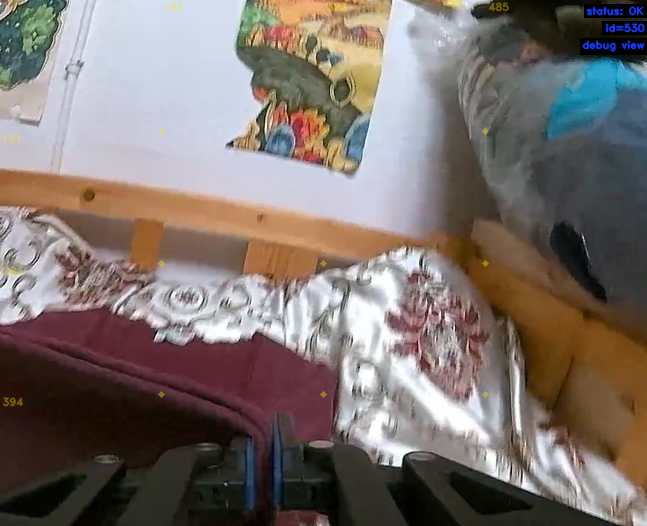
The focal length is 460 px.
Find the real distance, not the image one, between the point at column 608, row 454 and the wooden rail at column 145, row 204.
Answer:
732 mm
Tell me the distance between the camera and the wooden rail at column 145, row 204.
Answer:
695 mm
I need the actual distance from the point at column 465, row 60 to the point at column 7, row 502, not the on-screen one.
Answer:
795 mm
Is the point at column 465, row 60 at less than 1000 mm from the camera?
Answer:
yep
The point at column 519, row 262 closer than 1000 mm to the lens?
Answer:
yep
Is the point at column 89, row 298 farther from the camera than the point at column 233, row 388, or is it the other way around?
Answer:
the point at column 89, row 298
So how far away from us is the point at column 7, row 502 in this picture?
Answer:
57 mm
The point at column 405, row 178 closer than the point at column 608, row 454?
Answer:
nope
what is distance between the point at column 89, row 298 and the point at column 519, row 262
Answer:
645 mm
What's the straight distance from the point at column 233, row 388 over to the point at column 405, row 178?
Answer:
535 mm
